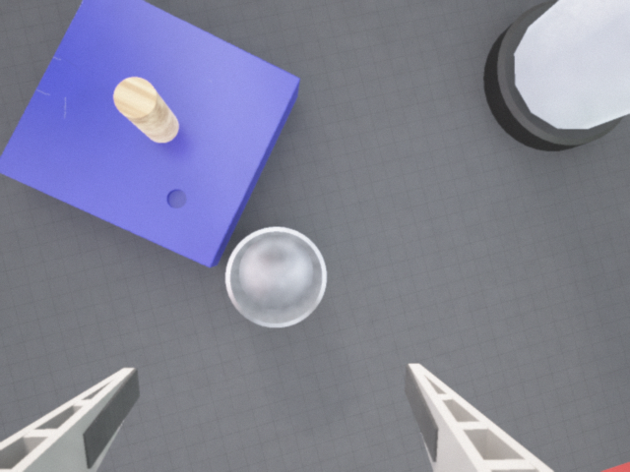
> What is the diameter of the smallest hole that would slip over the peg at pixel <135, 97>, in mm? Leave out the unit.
18
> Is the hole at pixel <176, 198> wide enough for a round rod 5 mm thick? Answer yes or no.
yes
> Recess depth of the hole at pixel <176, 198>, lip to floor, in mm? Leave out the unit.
4
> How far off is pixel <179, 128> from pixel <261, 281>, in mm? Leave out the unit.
97
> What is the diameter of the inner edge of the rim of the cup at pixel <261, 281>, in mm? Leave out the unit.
46
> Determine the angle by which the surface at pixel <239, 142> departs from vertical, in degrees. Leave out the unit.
90
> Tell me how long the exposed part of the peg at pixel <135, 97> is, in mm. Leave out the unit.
42
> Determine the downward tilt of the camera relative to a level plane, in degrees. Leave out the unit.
84
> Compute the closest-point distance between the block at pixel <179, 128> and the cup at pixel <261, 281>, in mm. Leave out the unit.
9
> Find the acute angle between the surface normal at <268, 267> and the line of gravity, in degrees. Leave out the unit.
0
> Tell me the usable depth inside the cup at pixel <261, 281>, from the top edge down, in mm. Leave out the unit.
43
